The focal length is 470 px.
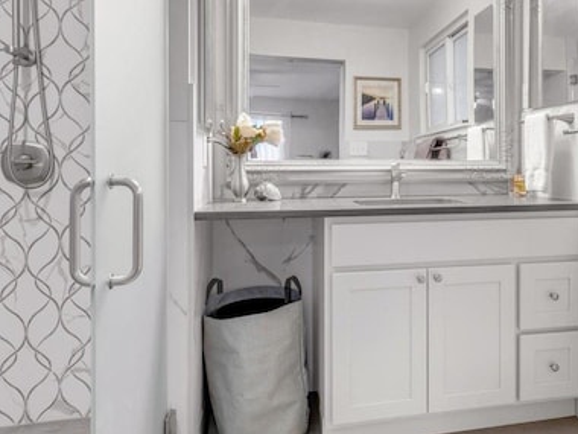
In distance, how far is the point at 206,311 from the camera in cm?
190

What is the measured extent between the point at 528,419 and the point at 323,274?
102 centimetres

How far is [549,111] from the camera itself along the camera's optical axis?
6.24 ft

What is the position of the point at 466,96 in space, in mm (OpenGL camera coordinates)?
(862, 585, -2147)

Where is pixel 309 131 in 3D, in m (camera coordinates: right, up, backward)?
(0.10, 0.39, -2.12)

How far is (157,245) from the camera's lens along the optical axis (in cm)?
138

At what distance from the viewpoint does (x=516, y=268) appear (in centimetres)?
163

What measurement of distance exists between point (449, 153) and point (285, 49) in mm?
908

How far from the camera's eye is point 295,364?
69.8 inches

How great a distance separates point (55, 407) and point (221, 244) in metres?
0.88

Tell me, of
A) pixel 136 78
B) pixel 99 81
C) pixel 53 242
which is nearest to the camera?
pixel 99 81

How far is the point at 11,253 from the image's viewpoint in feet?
6.50

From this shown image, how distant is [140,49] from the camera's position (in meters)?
1.16

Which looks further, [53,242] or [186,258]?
[53,242]

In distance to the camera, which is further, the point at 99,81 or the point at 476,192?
the point at 476,192

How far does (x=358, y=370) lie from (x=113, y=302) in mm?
912

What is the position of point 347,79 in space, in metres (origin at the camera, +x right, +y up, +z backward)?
(0.28, 0.64, -2.13)

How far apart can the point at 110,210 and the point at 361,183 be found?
1350 millimetres

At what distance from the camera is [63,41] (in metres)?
1.94

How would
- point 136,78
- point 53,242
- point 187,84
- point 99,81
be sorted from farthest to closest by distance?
point 53,242
point 187,84
point 136,78
point 99,81

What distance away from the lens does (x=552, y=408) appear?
1766 mm

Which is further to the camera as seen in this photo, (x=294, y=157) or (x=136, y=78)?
(x=294, y=157)

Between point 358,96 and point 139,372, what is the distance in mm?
1474
